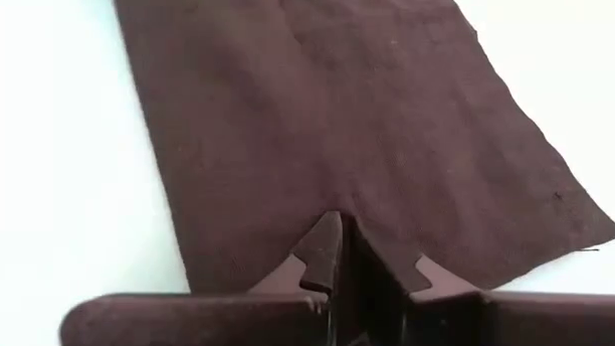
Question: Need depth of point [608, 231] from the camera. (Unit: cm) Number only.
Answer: 11.6

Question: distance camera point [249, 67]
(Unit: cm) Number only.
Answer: 12.4

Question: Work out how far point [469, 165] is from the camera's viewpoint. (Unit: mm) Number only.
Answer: 118

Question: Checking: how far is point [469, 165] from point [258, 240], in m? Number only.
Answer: 0.081

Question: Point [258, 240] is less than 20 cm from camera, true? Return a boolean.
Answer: True

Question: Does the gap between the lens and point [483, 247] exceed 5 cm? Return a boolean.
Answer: True

